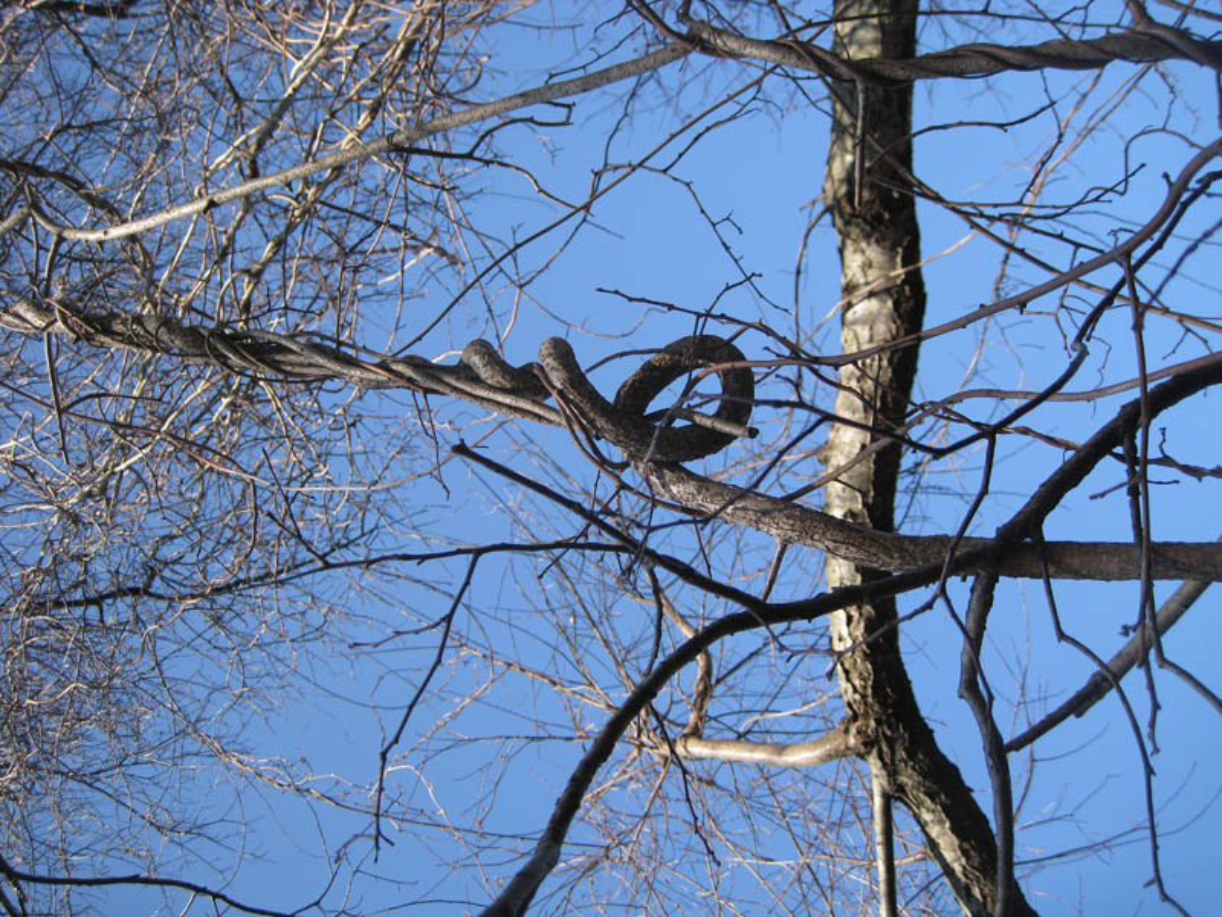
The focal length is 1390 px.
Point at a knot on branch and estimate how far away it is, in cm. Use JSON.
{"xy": [634, 396], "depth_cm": 140.8}
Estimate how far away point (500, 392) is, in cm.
140.2
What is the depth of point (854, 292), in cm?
208.2
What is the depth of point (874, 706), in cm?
201.7
